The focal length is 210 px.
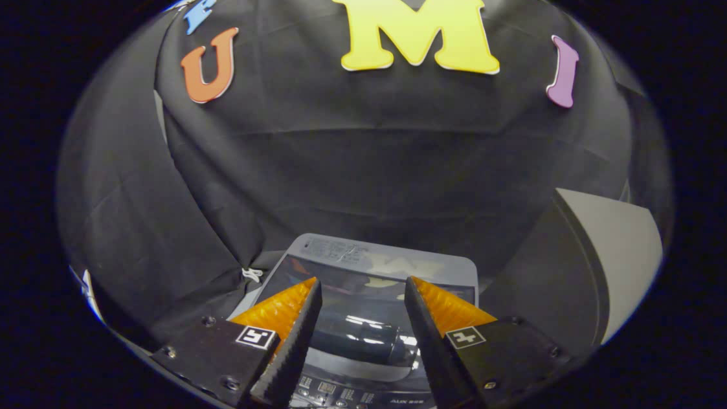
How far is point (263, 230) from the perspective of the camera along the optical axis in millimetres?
650

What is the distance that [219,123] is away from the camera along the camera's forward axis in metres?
0.404

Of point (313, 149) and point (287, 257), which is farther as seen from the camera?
point (313, 149)

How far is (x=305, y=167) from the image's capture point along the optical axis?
17.55 inches

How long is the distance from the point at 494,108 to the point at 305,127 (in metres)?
0.371

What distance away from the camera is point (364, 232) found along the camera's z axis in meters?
0.522

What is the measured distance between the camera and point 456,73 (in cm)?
26.0

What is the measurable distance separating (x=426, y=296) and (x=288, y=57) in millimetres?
464

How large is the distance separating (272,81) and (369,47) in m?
0.209

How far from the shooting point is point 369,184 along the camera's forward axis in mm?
439

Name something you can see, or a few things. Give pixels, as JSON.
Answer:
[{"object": "washing machine", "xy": [361, 326]}, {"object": "slanted panel", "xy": [614, 255]}]

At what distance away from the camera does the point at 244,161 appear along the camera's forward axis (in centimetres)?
47.4

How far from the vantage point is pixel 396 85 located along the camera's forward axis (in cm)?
30.0

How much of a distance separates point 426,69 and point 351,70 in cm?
13.1

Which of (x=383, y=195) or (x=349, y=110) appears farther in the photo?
(x=383, y=195)

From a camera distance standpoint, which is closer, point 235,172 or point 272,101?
point 272,101

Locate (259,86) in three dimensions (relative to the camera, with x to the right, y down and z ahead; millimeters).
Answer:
(-222, -285, 330)

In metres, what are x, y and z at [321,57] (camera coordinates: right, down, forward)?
(-0.079, -0.304, 0.280)
